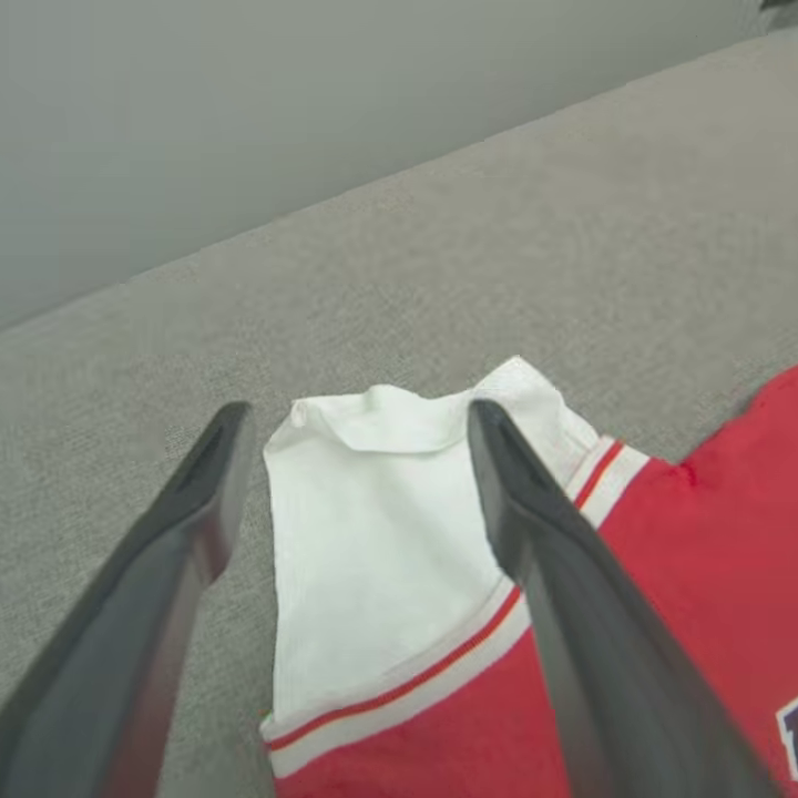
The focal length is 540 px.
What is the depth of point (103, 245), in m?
0.501
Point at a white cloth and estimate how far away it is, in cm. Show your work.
Location: (384, 563)
Opposite edges: (396, 386), (444, 635)
Span in the image = √((444 − 396)² + (635 − 386)²) = 254 px
Physical span ≈ 9.2 cm
Distance from the camera = focal length × physical span ÷ span in the image = 540 × 9.2 ÷ 254 = 19.6 cm
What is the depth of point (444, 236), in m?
0.293
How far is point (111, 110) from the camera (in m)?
0.412
